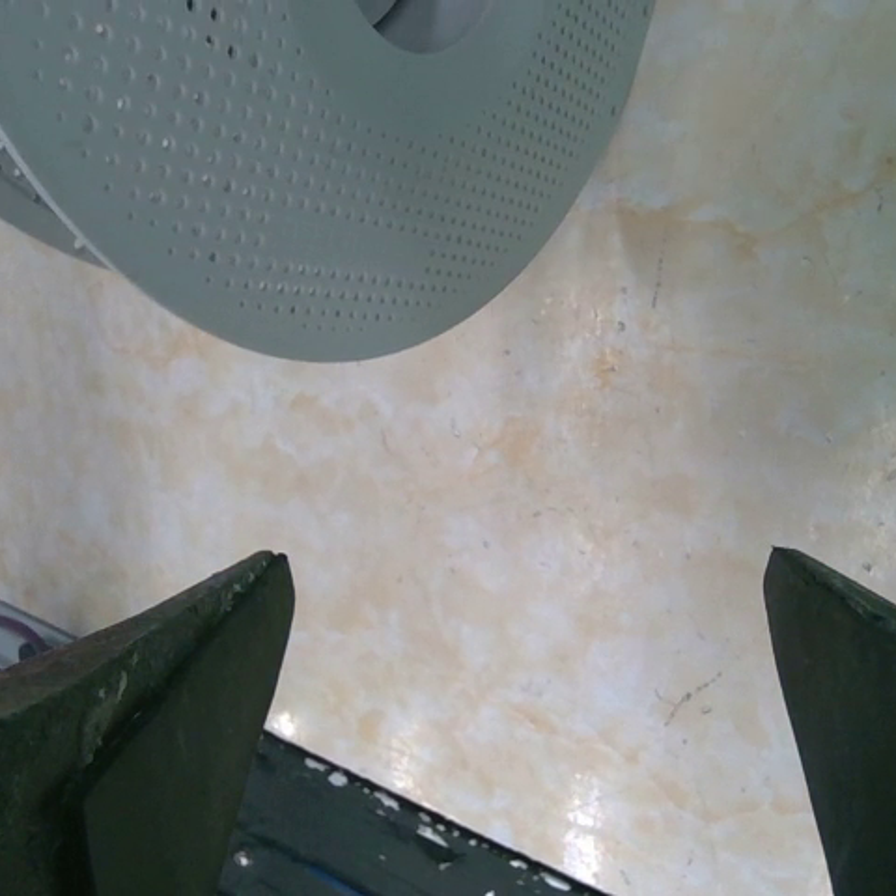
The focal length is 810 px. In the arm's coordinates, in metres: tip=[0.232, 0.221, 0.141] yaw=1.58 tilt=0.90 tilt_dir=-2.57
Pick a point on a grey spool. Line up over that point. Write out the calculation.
Grey spool: at (320, 178)
Spot straight below the gripper: (757, 471)
Offset right in the image ≈ -0.043 m
Offset up in the image ≈ 0.072 m
Image right, in the arm's axes = (cos(yaw), sin(yaw)) = (cos(1.58), sin(1.58)) = (-0.009, 1.000)
Image up, in the arm's axes = (-sin(yaw), cos(yaw)) = (-1.000, -0.009)
Move = offset right × image right + offset up × image up = -0.043 × (-0.009, 1.000) + 0.072 × (-1.000, -0.009) = (-0.072, -0.044) m
Goal = tip + move = (0.232, 0.221) + (-0.072, -0.044) = (0.160, 0.177) m
Length of the move = √((-0.072)² + (-0.044)²) = 0.084 m
Lined up already (within 0.02 m)? 0.084 ≥ 0.02, so no
